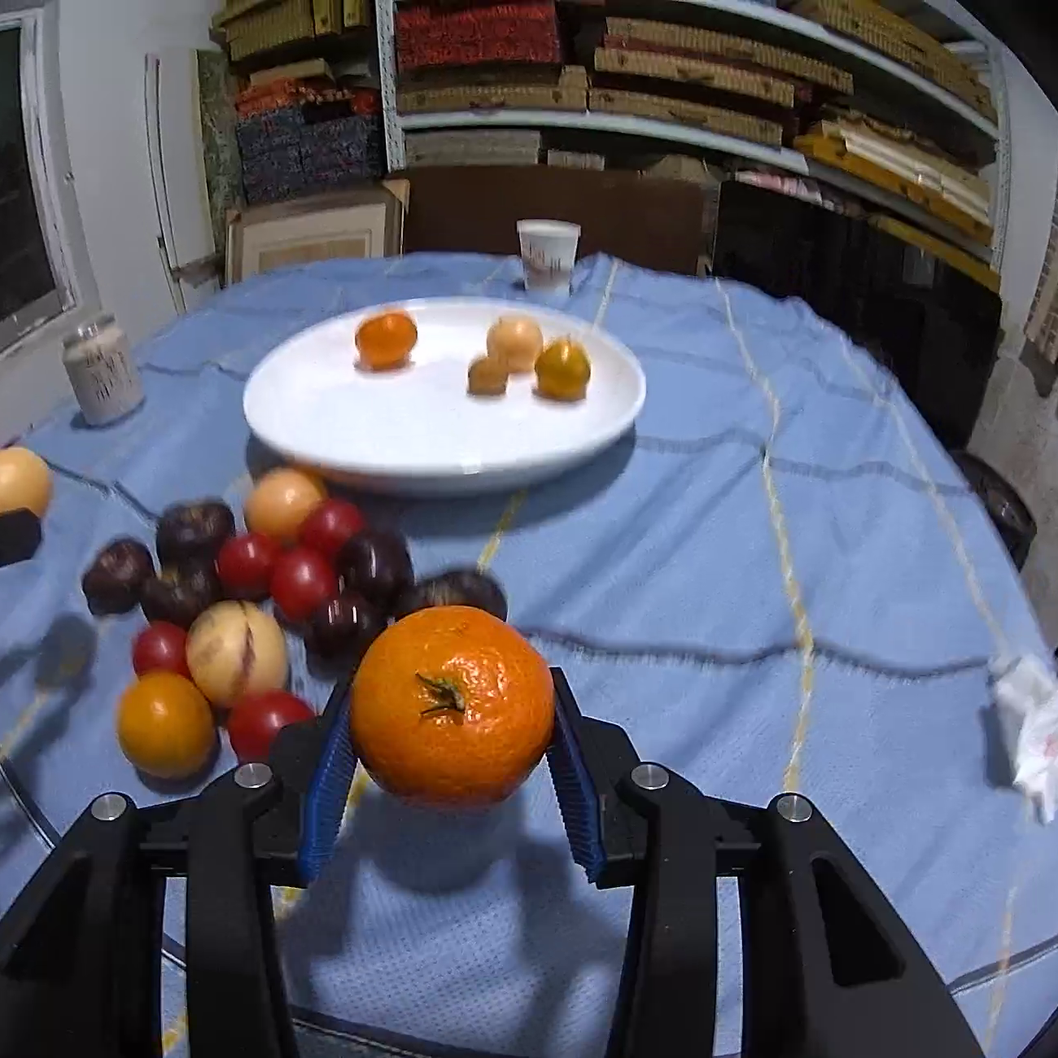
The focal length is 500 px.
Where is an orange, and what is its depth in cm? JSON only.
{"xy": [452, 699], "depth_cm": 9.2}
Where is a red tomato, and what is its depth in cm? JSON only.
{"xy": [258, 718], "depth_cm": 14.9}
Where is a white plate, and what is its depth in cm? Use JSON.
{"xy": [408, 431], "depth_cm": 29.7}
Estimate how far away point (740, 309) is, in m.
0.505
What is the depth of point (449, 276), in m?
0.581
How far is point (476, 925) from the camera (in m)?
0.117
